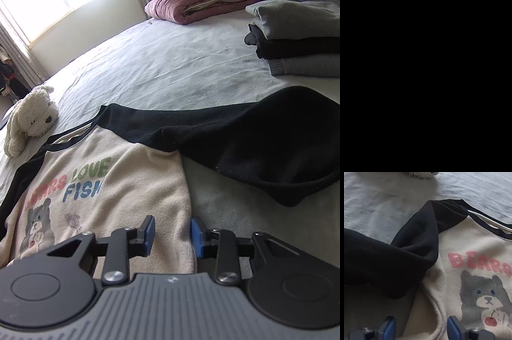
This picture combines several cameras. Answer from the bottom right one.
Prompt: quick check: the point at x=436, y=189 or the point at x=350, y=177 closer to cam?
Response: the point at x=350, y=177

Prompt: quick check: the point at x=382, y=202 or the point at x=429, y=288 closer to cam?
Response: the point at x=429, y=288

Prompt: quick check: the point at x=511, y=204 or the point at x=435, y=305 closer to cam?
Response: the point at x=435, y=305

Prompt: Let me check the distance from the point at x=435, y=305 to the point at x=423, y=299. Use centimeters.
Response: 2.0 cm

Prompt: At what distance from the camera does the point at x=423, y=299 appear? Use centimeters.
Response: 19.9 cm

Prompt: Checking: how far is the point at x=350, y=177 from the point at x=511, y=204? Use centimeters.
Response: 40.4 cm

